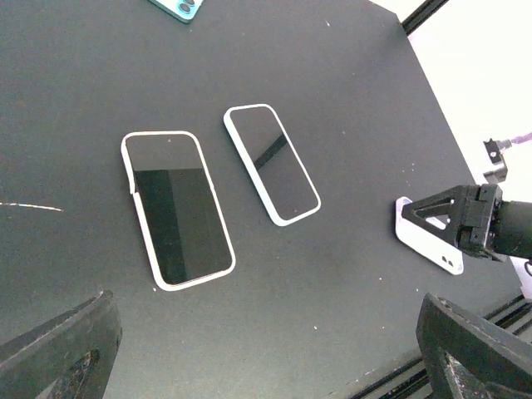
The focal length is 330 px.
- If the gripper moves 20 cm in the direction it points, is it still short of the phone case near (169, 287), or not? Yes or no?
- No
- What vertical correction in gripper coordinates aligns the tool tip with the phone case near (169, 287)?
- Down by 110 mm
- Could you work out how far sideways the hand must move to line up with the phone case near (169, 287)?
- Left by 84 mm
